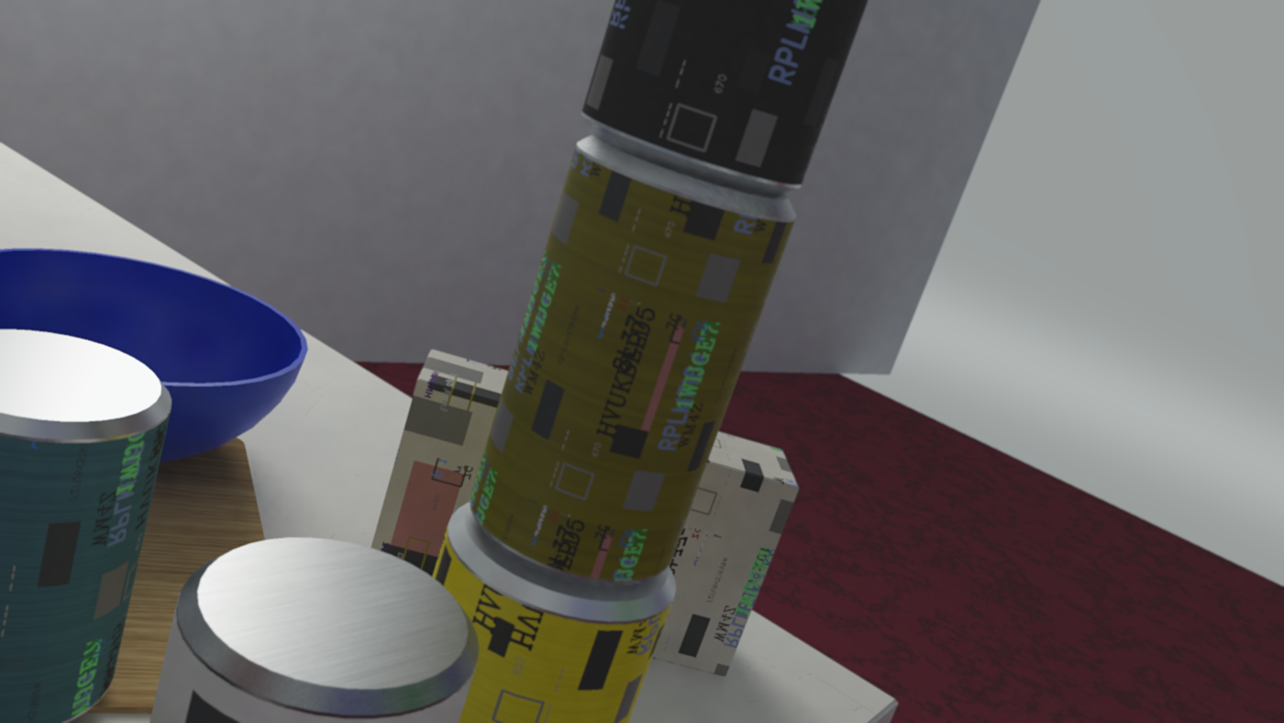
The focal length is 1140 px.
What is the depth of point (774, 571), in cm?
288.2
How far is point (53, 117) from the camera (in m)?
2.529
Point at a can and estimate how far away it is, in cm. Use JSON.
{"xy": [625, 366], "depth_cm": 30.9}
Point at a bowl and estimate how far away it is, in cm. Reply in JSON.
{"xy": [163, 335], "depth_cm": 61.6}
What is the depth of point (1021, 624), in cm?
306.0
